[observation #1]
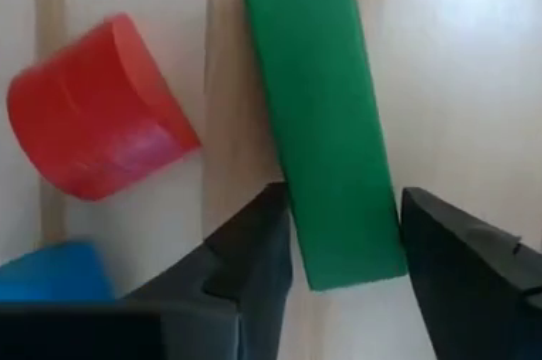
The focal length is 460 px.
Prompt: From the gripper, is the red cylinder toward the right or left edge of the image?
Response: left

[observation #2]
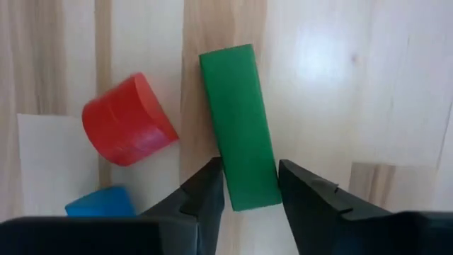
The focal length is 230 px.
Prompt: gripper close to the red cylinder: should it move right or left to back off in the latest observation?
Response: right

